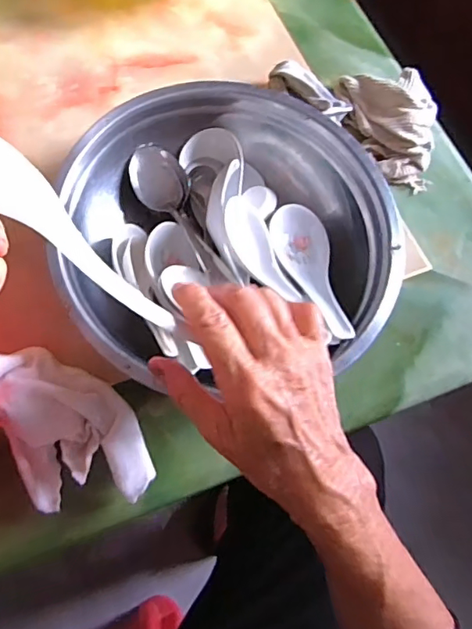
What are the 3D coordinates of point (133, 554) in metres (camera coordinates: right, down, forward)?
(-0.169, 0.368, 0.843)

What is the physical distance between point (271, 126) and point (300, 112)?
27 mm

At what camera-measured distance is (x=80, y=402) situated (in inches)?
14.61

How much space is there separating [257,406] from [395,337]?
230 mm

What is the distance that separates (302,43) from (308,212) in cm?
22.8

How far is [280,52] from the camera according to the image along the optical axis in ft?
1.745

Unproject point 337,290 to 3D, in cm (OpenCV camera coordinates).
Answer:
(7.4, -2.2, 42.5)

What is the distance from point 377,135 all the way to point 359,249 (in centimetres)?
14.0

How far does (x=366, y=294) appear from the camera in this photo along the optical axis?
41.1cm

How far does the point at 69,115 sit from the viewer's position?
1.578 ft

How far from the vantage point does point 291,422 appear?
276 mm

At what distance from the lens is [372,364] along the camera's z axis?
45.3cm

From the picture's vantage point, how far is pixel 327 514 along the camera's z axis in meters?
0.286

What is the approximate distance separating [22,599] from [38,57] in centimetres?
75.4

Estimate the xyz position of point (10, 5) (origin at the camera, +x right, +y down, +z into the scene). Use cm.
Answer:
(-24.3, -33.4, 50.4)

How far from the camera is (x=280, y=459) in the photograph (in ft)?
0.908

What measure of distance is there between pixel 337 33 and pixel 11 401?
493mm

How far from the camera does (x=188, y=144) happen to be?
17.94 inches
